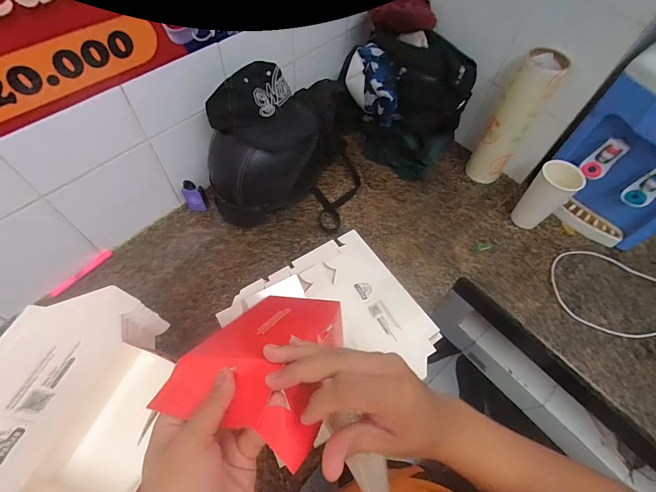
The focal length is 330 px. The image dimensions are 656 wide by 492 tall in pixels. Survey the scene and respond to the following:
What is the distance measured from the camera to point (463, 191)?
0.86m

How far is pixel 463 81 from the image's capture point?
0.75 m

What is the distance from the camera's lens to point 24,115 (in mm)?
478

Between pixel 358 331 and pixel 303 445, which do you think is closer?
pixel 303 445

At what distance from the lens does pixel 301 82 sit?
33.97 inches

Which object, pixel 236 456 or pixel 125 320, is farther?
pixel 125 320

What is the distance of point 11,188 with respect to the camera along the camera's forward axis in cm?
52.7

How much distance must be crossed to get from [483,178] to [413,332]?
48.4 cm

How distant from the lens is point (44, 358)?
1.252 ft

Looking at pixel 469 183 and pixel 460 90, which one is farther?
pixel 469 183

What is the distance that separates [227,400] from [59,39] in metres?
0.53

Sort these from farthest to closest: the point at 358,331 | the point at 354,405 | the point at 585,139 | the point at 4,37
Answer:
the point at 585,139 → the point at 358,331 → the point at 4,37 → the point at 354,405

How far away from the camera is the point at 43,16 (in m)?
0.43

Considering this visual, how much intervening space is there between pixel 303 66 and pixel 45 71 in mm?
545

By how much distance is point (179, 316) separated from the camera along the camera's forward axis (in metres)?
0.67

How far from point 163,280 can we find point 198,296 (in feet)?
0.27

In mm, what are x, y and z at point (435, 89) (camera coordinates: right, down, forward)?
(253, -367, 777)

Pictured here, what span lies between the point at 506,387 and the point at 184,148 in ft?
3.22

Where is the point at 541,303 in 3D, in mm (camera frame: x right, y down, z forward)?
(460, 125, 714)

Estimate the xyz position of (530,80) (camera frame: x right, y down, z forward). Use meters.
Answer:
(0.410, -0.336, 0.671)

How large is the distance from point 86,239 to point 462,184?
885 millimetres

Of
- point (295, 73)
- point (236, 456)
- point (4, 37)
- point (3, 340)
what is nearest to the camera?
point (236, 456)

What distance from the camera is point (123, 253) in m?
0.74
